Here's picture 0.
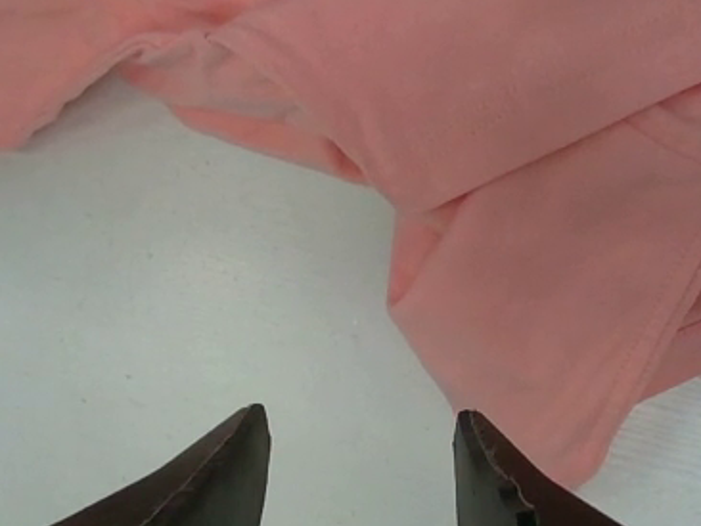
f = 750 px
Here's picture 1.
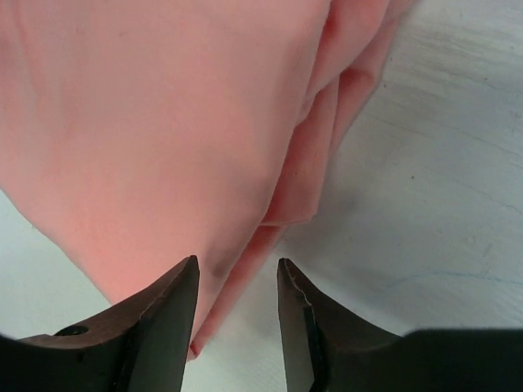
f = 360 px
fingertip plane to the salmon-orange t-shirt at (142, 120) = 62 millimetres
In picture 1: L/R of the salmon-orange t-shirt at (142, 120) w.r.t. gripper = left
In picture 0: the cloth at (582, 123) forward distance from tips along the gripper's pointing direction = 132 millimetres
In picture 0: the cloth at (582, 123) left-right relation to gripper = right
